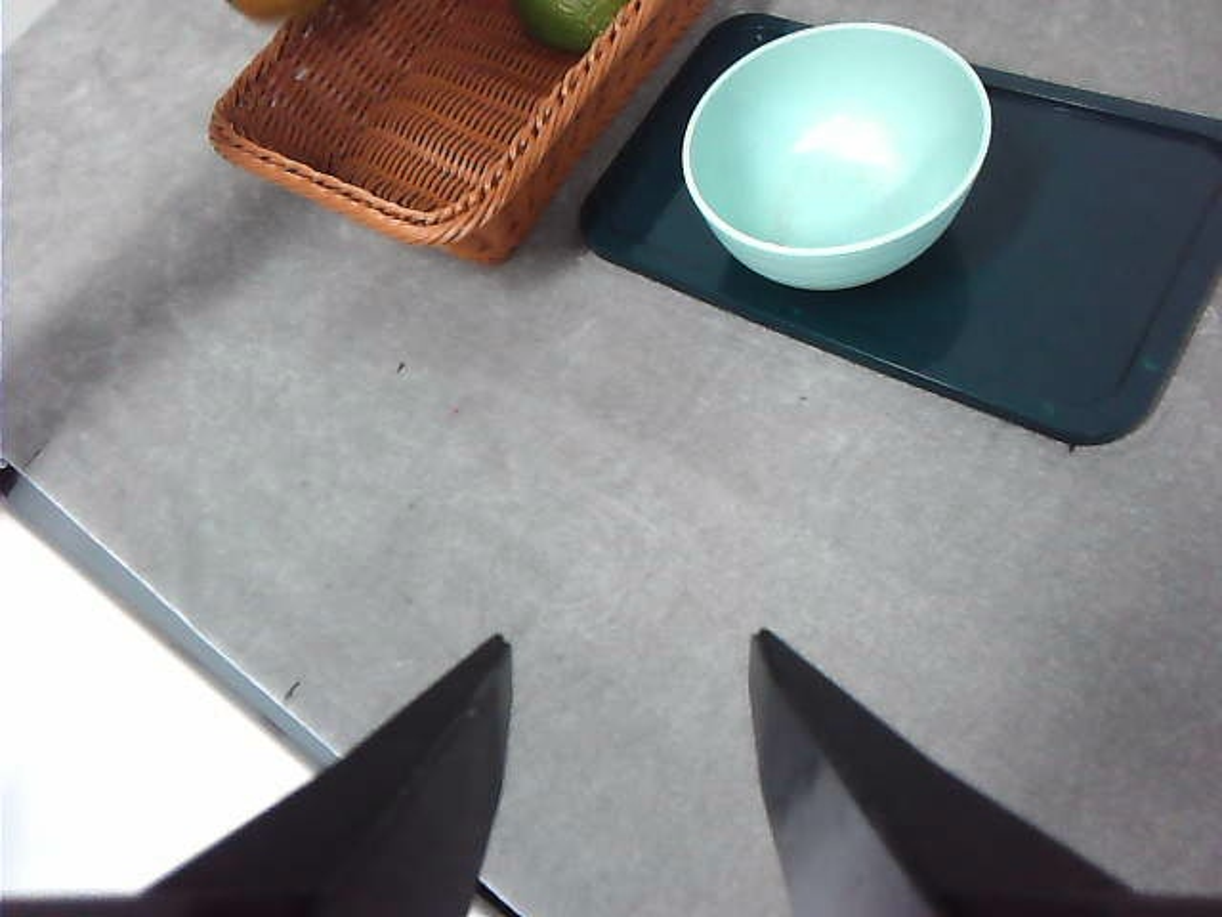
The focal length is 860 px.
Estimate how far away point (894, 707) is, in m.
0.306
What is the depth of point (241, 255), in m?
0.490
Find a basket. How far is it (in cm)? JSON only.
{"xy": [411, 134], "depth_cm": 48.6}
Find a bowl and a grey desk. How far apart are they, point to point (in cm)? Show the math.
Bowl: pixel (839, 155), depth: about 40.1 cm
Grey desk: pixel (575, 480), depth: about 37.6 cm
Difference in the image plane: about 19.3 cm
Depth difference = 40.1 - 37.6 = 2.5 cm
Straight-line distance = sqrt(difference in the image plane^2 + depth difference^2) = sqrt(19.3^2 + 2.5^2) = 19.5 cm
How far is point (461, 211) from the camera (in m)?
0.373
